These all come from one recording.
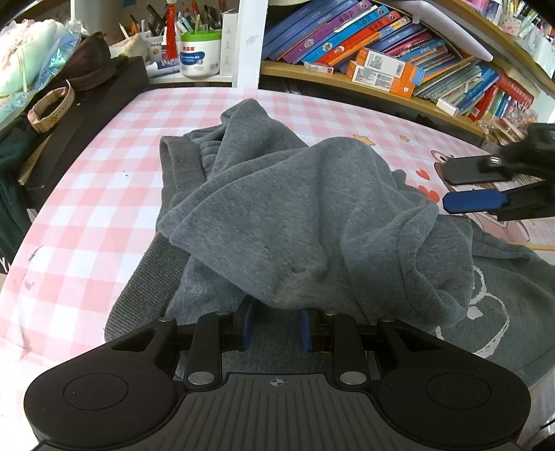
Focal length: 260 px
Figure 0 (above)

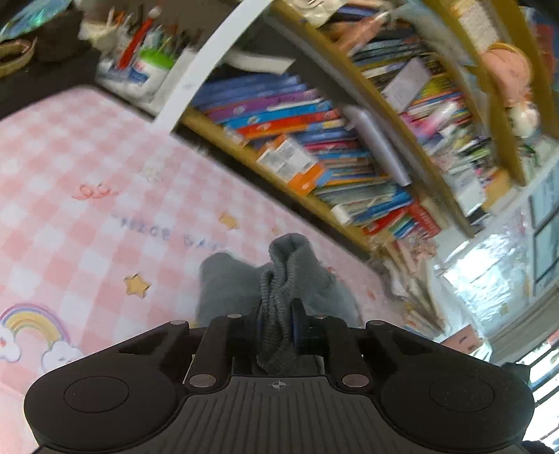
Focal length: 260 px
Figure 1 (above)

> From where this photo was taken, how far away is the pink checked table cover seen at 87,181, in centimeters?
About 24.0 centimeters
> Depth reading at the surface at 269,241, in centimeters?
About 44.3 centimeters
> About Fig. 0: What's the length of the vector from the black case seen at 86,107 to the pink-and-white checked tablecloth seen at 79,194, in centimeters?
About 17.0 centimeters
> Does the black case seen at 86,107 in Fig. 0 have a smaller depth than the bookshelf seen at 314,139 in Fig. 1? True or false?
True
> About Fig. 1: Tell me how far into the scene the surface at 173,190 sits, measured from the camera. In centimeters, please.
About 34.8 centimeters
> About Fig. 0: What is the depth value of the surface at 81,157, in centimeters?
About 24.8 centimeters
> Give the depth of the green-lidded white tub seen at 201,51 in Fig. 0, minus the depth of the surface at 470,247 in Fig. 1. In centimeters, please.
-35.0 centimeters
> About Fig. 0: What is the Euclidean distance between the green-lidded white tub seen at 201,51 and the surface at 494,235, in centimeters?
About 59.9 centimeters
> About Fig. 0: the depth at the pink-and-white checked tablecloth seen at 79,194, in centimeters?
About 21.0 centimeters
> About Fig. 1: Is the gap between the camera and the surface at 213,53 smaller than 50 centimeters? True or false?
True
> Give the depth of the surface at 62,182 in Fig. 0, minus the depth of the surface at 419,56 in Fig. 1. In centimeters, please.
-21.6 centimeters
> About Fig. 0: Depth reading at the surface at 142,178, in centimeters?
About 23.6 centimeters
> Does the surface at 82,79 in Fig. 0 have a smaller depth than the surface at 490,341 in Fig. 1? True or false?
True
